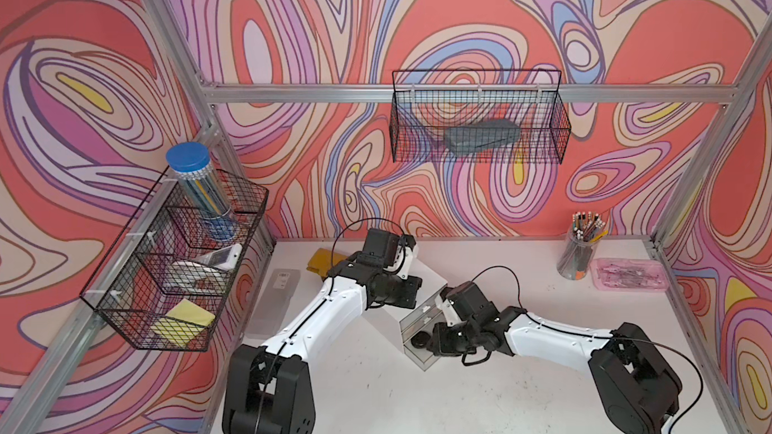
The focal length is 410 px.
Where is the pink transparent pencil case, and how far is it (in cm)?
(612, 275), 113.2 cm
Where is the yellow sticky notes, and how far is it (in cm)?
(185, 321), 63.9 cm
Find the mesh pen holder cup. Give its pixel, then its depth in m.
(575, 258), 1.088 m
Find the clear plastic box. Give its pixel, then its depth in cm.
(283, 282), 109.0 cm
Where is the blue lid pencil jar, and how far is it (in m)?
(192, 163), 0.711 m
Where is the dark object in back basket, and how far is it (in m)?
(494, 130), 0.892 m
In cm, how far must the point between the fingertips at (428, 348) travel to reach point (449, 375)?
9.0
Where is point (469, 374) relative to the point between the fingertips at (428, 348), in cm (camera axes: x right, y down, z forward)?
9.4, 6.4, 3.0
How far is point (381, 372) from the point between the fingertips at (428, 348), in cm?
13.0
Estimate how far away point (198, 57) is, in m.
0.861
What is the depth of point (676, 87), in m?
0.921
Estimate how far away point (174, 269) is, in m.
0.712
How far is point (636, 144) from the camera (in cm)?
103.8
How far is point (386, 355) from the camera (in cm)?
98.7
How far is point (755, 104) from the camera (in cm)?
89.2
